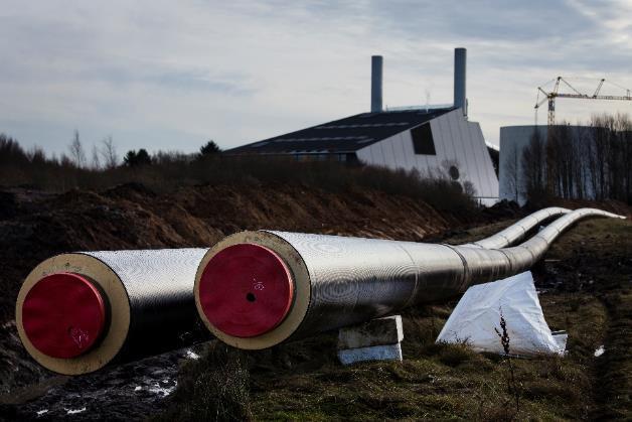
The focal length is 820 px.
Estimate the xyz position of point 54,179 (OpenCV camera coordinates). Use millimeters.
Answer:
(-7552, -902, 23734)

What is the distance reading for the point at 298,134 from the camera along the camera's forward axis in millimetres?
55062

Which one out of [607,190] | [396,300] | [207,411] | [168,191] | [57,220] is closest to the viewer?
[207,411]

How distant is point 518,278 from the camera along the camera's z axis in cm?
828

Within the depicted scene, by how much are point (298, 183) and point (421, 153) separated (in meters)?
20.6

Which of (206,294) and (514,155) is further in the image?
(514,155)

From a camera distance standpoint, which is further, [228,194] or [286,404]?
[228,194]

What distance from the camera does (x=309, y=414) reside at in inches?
219

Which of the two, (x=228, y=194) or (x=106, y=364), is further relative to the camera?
(x=228, y=194)

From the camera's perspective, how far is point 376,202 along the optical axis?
109ft

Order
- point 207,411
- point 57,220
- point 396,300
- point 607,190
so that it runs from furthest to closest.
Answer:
1. point 607,190
2. point 57,220
3. point 396,300
4. point 207,411

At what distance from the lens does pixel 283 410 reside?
18.6ft

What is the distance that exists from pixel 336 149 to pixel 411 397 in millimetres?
41272

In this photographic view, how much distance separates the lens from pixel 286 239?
5789 mm

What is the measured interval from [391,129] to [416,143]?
5.64 feet

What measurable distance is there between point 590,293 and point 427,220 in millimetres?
21694

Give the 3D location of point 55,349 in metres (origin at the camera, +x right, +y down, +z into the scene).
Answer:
(-1.83, 0.98, 5.77)

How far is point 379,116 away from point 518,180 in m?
10.6

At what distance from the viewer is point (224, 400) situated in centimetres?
551

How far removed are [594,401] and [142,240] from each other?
12045 millimetres

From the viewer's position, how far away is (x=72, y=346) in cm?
574

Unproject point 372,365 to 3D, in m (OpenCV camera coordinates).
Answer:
(0.47, 1.27, 6.76)

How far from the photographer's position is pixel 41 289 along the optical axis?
5.78 m
